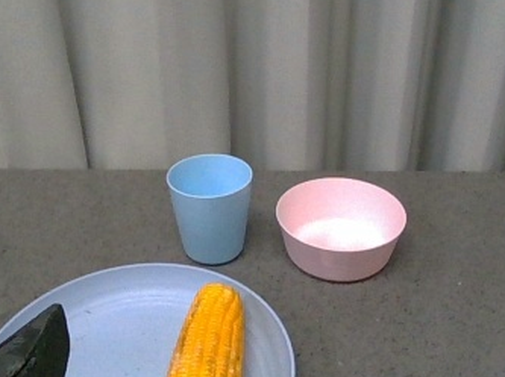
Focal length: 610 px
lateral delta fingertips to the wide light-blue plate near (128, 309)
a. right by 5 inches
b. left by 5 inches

b

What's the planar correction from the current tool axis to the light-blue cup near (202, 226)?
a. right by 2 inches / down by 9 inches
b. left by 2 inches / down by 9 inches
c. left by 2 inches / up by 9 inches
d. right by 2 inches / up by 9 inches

b

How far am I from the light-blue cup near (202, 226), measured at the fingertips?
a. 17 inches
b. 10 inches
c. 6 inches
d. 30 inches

a

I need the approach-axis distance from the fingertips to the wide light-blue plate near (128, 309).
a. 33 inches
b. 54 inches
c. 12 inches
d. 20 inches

c

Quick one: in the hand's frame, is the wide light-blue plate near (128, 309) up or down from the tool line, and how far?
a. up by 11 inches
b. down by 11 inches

b

